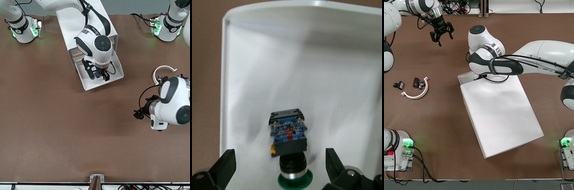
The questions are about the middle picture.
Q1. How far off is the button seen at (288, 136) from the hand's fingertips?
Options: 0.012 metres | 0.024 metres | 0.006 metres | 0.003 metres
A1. 0.024 metres

